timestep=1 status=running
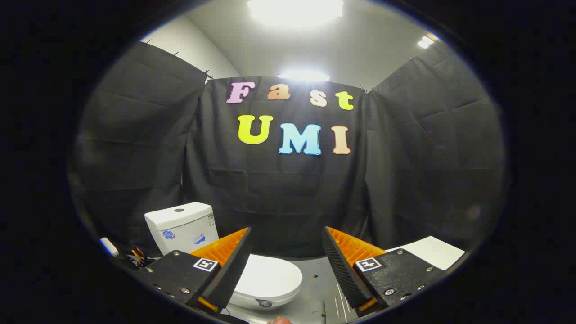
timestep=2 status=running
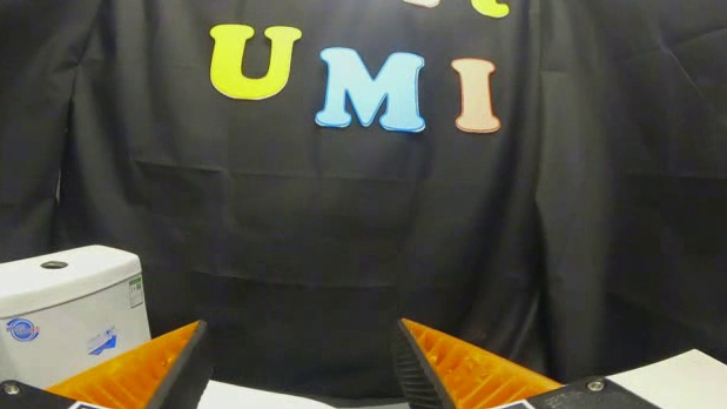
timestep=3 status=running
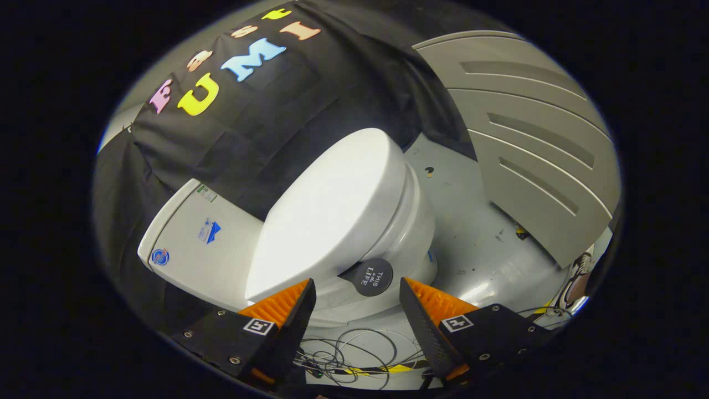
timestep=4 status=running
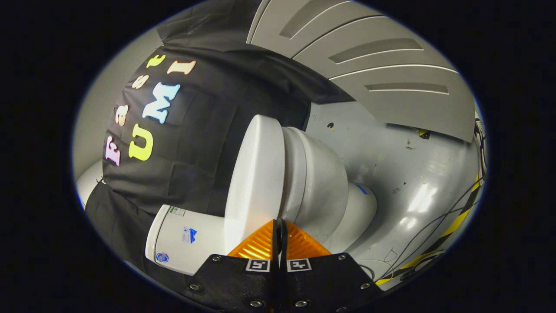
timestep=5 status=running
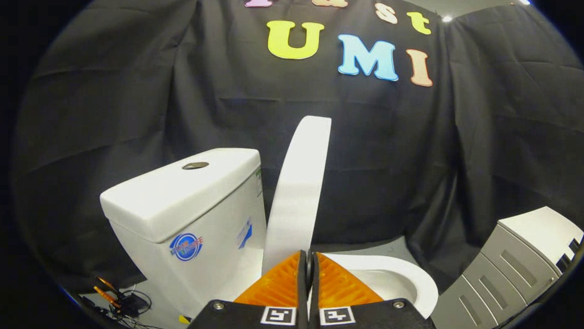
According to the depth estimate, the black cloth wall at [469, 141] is 79.2 centimetres from the camera.
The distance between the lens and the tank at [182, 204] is 19.1 centimetres.
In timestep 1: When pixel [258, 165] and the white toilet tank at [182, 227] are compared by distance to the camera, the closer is the white toilet tank at [182, 227].
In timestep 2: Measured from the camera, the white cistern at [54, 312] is 40.5 centimetres away.
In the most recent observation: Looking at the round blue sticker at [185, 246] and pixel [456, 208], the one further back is pixel [456, 208].
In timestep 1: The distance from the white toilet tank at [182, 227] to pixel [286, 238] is 87.0 centimetres.
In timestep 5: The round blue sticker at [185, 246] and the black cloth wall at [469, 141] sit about 125.7 centimetres from each other.
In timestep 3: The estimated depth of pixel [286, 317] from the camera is 8.1 centimetres.
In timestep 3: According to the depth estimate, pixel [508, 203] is 33.8 centimetres from the camera.
